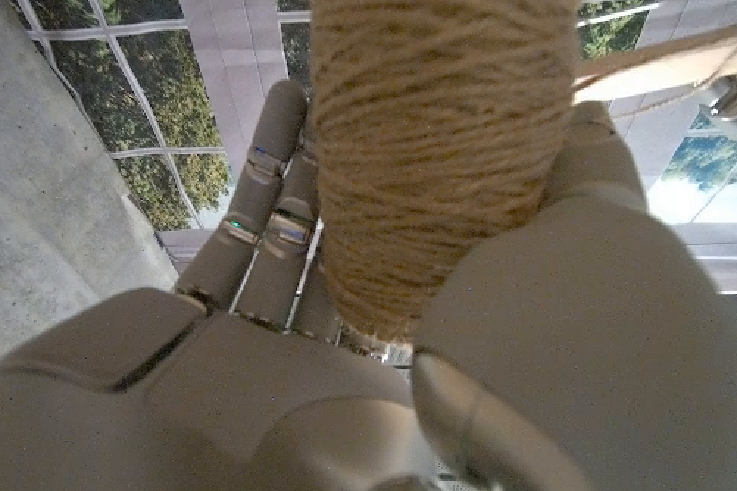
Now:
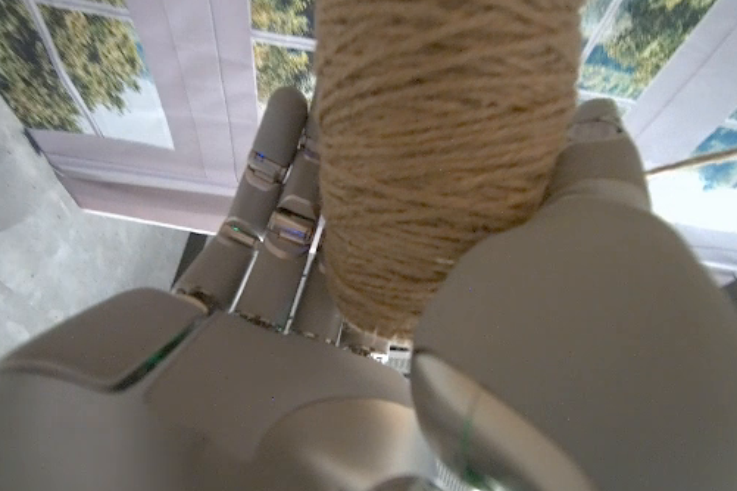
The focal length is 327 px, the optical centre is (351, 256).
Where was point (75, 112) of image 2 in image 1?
[187, 215]
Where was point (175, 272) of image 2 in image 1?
hidden
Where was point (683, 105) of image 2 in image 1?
[642, 127]
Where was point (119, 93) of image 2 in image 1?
[215, 197]
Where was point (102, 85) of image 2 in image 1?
[204, 194]
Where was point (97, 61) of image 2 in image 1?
[203, 179]
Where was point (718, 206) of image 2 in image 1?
[725, 201]
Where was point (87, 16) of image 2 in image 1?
[198, 155]
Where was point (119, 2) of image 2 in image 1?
[218, 143]
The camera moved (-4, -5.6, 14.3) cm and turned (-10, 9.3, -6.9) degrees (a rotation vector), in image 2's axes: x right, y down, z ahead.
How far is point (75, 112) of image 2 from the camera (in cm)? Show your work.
Same point in image 1: (187, 215)
Lens distortion: small, but non-square pixels can throw off triangulation
Depth by eye ≈ 53.0 cm
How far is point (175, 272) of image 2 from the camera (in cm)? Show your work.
Same point in image 1: hidden, so can't triangulate
Depth by eye ≈ 139.0 cm
